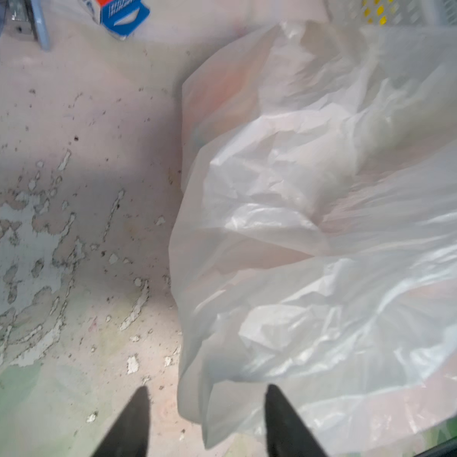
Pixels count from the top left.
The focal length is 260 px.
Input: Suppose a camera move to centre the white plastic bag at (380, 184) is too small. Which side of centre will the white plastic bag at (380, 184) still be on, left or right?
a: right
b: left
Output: a: right
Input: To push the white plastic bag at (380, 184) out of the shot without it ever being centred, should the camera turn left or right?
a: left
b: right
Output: a: left
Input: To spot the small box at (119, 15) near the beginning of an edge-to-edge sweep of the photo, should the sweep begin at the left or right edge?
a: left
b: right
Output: a: left
